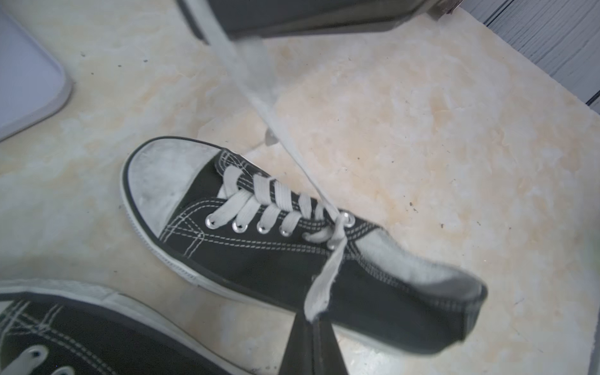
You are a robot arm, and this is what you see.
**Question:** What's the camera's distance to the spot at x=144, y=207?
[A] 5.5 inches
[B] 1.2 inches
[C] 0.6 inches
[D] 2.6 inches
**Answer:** A

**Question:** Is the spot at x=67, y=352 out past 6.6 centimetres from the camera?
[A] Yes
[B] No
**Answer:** A

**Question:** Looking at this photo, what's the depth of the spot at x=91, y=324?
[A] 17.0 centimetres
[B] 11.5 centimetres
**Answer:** B

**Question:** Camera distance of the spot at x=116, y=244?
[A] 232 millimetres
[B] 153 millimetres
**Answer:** B

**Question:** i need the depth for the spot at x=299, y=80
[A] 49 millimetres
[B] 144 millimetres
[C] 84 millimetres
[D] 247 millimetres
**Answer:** D

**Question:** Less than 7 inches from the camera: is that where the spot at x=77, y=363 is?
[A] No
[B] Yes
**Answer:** B

